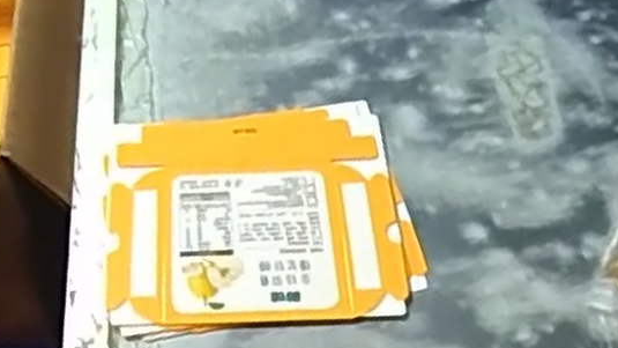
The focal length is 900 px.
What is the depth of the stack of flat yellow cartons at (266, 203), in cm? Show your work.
Opposite edges: (104, 262), (427, 264)
Actual size ≈ 19.4 cm
Size in pixels = √((427 − 104)² + (264 − 262)²) = 323 px
Distance from the camera = focal length × actual size ÷ size in pixels = 900 × 19.4 ÷ 323 = 54.1 cm
